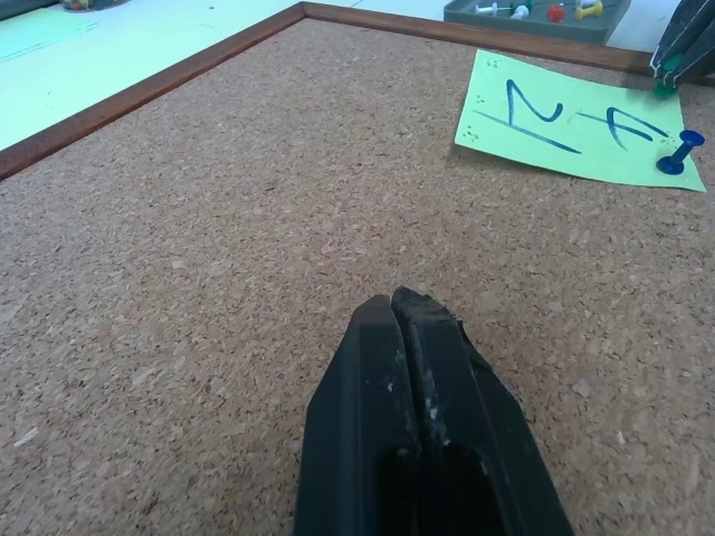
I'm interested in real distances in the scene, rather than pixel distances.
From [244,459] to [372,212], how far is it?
7.8 centimetres

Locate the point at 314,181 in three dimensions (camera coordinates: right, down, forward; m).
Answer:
(-0.014, -0.030, 0.148)

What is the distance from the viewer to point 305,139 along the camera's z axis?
0.167 m

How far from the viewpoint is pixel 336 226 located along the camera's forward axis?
0.132 metres

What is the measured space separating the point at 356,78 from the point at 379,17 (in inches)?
2.88

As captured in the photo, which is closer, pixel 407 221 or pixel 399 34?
pixel 407 221

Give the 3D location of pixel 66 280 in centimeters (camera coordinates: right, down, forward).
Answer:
(-8.4, 0.3, 12.5)

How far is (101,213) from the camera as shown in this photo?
145 mm

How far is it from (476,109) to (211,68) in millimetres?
137

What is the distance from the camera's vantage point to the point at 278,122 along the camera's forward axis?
17.7 cm

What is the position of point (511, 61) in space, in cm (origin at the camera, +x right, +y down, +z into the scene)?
(6.4, -8.7, 18.2)

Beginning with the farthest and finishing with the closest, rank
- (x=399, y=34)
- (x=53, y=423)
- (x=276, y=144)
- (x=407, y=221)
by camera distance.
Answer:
(x=399, y=34)
(x=276, y=144)
(x=407, y=221)
(x=53, y=423)

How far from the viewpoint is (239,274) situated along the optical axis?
0.122 metres

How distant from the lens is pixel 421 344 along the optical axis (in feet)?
0.243

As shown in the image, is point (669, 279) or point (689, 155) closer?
point (669, 279)

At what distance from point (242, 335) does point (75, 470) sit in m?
0.043

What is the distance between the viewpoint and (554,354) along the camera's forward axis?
98 millimetres

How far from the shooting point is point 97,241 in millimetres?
136

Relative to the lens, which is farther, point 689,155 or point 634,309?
point 689,155

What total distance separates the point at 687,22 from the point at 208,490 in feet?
0.642

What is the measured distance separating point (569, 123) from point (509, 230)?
0.211 feet

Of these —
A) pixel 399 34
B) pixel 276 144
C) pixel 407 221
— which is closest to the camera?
pixel 407 221

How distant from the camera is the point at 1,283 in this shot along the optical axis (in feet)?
0.416
